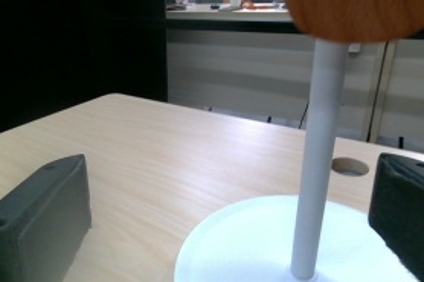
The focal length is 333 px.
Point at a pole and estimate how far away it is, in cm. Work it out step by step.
Position in the image: (319, 156)
Edges: (302, 159), (332, 162)
Span in the image = √((332 - 302)² + (162 - 159)²) = 30 px
True span ≈ 1.9 cm
Depth = focal length × true span / span in the image = 333 × 1.9 / 30 = 21.1 cm
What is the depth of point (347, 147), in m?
0.492
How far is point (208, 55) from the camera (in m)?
1.888
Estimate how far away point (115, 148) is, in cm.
52.2
